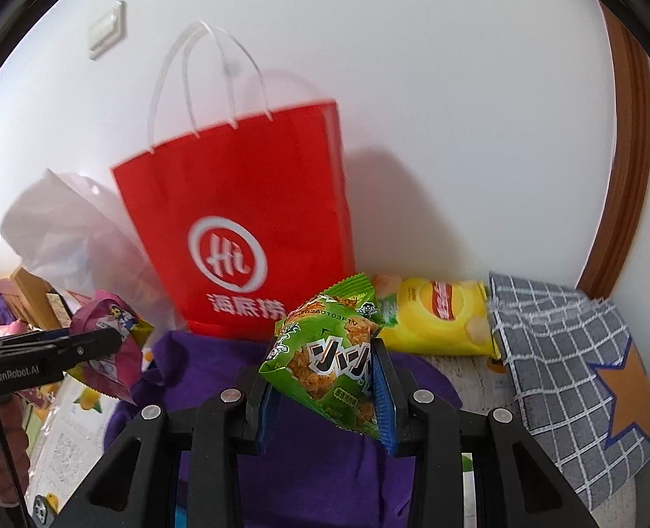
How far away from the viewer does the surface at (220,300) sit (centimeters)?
28cm
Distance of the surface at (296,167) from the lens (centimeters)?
18cm
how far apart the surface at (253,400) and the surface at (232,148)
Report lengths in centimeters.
17cm
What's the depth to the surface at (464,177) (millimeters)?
294mm
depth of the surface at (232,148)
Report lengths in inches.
7in
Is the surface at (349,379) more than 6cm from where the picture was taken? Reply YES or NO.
YES
